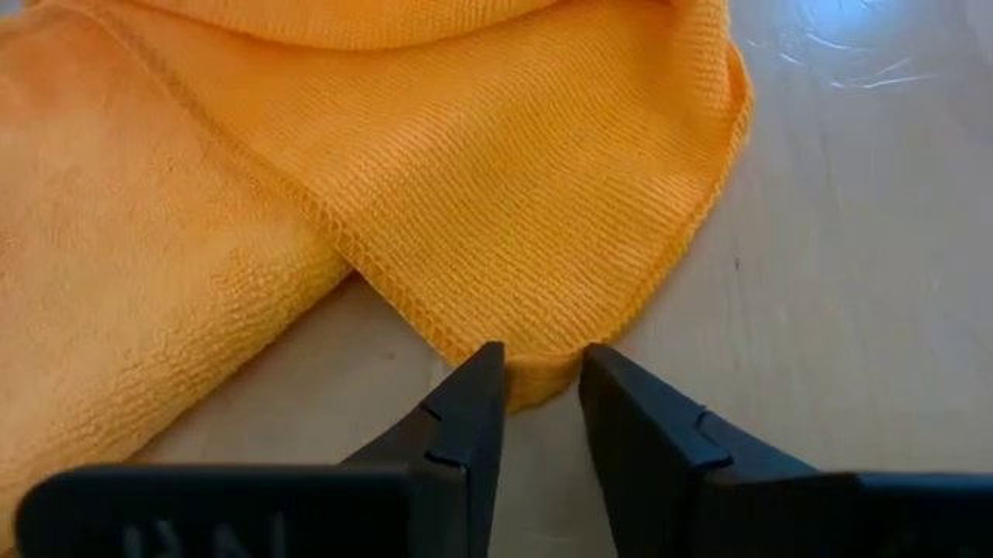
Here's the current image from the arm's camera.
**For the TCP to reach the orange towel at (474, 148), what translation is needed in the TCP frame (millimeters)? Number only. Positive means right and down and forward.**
-17, -44, 40

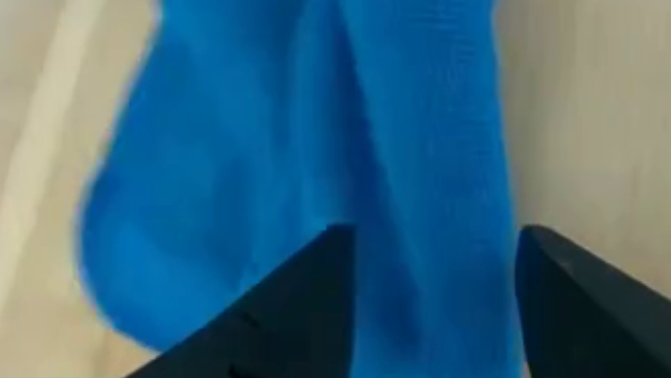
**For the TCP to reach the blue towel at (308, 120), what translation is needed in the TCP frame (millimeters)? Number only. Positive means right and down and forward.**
-24, -16, 27

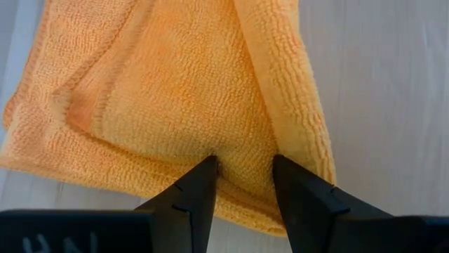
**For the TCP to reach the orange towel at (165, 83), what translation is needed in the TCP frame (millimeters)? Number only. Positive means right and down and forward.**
-39, -39, 14

